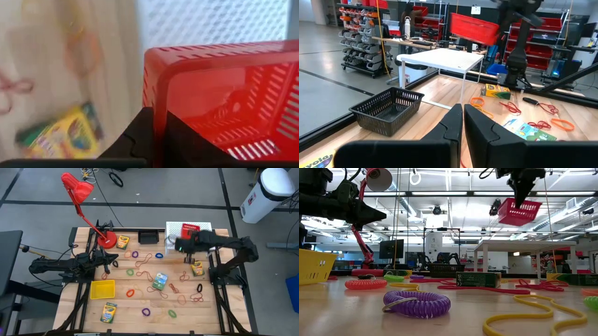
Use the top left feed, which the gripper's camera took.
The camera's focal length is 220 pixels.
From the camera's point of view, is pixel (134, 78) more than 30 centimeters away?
yes
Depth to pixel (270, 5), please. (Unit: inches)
10.8 inches
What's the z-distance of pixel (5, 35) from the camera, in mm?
261 millimeters
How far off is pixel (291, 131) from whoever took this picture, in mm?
174 millimeters
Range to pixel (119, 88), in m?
0.352 meters
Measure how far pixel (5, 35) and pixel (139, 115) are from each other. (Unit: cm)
25.8 centimeters
